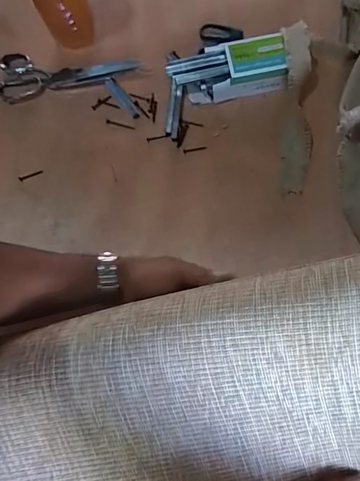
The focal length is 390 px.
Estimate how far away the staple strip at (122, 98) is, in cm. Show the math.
Edges: (105, 79), (138, 118)
Physical size: about 8.2 cm
Size in pixels = sqrt((138 - 105)^2 + (118 - 79)^2) = 51 px
Depth = focal length * physical size / size in pixels = 390 * 8.2 / 51 = 62.7 cm
